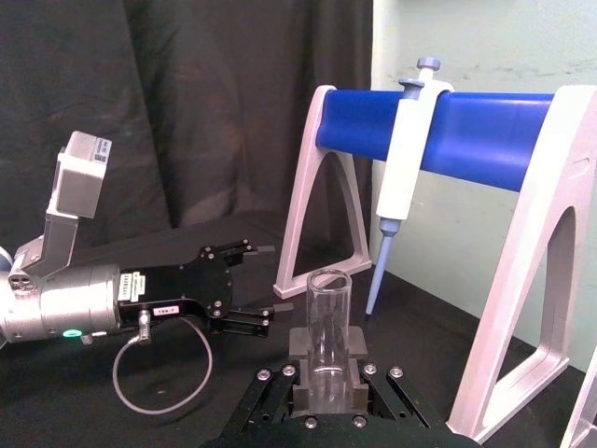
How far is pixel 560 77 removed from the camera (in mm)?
564

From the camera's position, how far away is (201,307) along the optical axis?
12.65 inches

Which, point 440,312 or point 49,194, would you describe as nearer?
point 440,312

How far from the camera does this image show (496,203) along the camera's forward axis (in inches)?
28.06

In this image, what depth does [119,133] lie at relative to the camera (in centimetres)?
65.9

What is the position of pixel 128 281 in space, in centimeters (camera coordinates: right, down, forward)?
(-15.0, 5.0, 32.3)

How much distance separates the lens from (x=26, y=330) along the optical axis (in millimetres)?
281

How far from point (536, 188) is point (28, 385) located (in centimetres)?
49.7

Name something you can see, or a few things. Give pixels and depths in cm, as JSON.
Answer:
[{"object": "curtain", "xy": [167, 112], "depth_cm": 69.5}]

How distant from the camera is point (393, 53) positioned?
801mm

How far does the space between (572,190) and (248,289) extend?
1.327 ft

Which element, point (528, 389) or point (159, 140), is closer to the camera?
point (528, 389)

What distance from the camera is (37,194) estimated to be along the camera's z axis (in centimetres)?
62.8

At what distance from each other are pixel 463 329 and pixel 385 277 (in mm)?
143

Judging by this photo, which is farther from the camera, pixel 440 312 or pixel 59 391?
pixel 440 312

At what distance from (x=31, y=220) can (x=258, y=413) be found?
0.692 meters

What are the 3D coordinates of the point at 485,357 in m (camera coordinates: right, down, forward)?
(0.143, 0.101, 0.278)

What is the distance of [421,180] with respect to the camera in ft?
2.751
